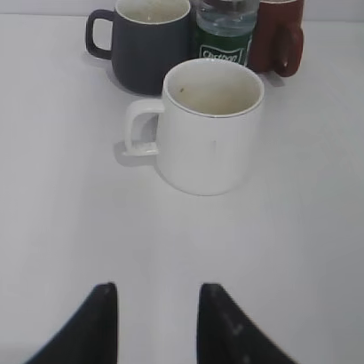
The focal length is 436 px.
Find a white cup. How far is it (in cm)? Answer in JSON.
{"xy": [210, 124], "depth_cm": 33.0}
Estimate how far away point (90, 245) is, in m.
0.347
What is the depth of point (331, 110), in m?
0.470
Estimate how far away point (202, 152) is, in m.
0.350
